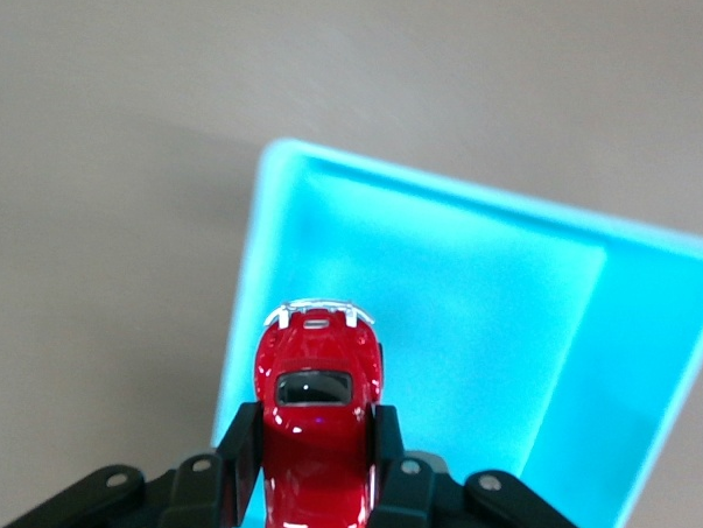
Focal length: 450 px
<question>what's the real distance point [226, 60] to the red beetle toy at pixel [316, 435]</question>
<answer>25.9cm</answer>
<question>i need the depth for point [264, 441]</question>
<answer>14.8cm</answer>
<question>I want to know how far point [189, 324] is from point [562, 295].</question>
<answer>27.9cm</answer>
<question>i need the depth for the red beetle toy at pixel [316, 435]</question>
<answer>14.1cm</answer>
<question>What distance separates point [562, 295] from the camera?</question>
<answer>32.8cm</answer>
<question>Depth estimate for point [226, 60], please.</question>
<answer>30.1cm</answer>
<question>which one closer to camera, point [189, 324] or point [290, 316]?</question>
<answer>point [290, 316]</answer>
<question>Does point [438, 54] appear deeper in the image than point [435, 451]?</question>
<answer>no</answer>
